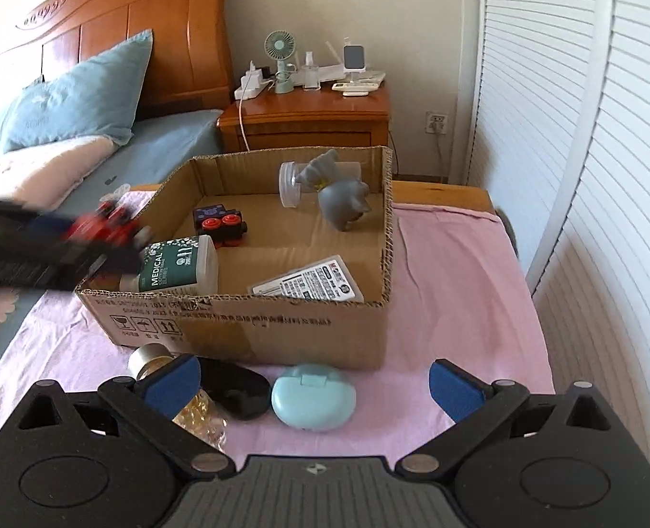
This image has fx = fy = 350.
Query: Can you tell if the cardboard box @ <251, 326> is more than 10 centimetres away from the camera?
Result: yes
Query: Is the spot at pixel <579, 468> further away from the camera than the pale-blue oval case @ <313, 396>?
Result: no
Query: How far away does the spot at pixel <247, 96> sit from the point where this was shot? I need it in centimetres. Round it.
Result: about 99 centimetres
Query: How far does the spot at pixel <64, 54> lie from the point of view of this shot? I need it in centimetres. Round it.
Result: about 94 centimetres
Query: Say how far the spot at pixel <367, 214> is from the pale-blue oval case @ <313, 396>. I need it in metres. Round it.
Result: about 0.22 metres
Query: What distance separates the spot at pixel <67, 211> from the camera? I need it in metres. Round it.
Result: about 0.66 metres
